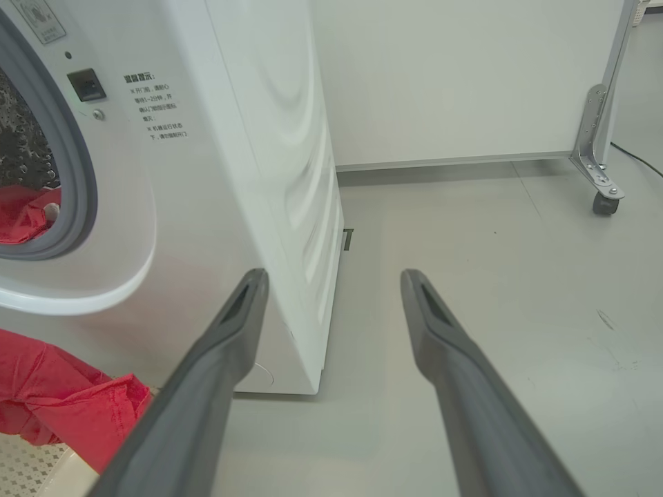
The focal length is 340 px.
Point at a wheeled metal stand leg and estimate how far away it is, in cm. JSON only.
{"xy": [583, 157], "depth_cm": 74.4}
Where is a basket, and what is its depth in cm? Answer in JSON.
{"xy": [6, 468], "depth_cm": 40.2}
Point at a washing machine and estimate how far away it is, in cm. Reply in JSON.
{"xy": [138, 104], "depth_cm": 21.8}
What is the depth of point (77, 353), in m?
0.458
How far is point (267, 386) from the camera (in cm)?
45.8
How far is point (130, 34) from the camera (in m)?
0.191
